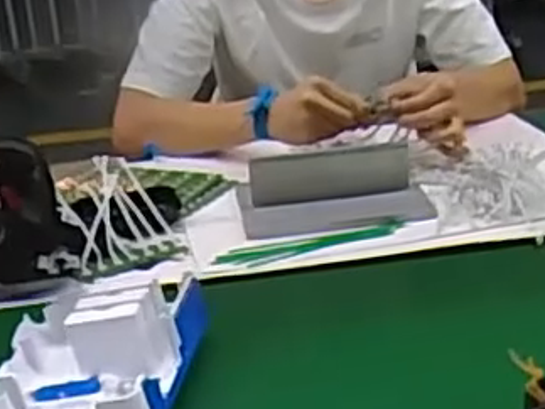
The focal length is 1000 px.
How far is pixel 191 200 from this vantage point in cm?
107.2

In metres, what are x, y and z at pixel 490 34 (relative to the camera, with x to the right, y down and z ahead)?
(0.292, -0.227, 1.325)

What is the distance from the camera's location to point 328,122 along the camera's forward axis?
3.590ft

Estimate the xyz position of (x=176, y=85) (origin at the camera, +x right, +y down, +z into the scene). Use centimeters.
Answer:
(-12.2, -15.2, 128.4)

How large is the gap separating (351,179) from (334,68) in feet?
1.21

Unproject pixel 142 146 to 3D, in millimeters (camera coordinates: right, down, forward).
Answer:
(-159, -72, 1240)

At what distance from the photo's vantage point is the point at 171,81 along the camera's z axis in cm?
127.9

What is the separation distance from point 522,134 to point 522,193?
0.23 meters

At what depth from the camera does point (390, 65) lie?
1.40 metres

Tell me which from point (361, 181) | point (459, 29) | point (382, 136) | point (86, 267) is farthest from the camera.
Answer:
point (459, 29)

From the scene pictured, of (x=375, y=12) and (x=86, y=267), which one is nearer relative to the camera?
(x=86, y=267)

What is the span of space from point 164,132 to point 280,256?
0.35 m

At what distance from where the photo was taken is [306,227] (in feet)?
3.38

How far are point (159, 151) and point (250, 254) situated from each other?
312mm

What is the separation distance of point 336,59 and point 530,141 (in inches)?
12.57

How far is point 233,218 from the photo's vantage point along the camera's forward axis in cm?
103.7

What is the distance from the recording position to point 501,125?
1241 millimetres

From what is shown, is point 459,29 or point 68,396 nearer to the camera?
point 68,396

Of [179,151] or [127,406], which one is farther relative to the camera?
[179,151]

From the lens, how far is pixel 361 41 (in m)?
1.37

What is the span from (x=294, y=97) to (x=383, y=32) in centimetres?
32.4

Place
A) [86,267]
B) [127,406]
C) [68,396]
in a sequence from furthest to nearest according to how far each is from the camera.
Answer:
[86,267] > [68,396] > [127,406]

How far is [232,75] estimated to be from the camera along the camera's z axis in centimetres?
137.5
